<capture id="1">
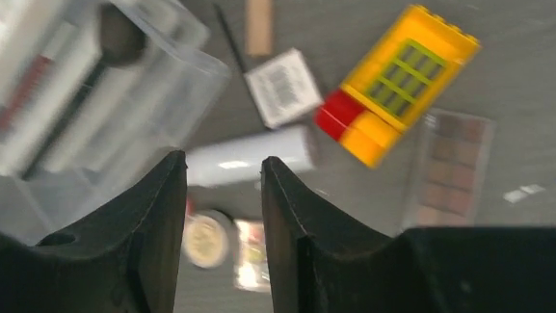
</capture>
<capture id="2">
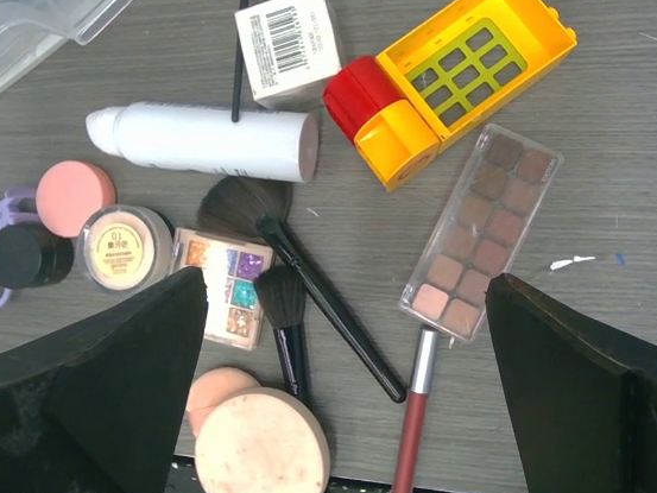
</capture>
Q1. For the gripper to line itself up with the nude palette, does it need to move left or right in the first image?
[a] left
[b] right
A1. b

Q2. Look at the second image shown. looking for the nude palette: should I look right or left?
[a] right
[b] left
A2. a

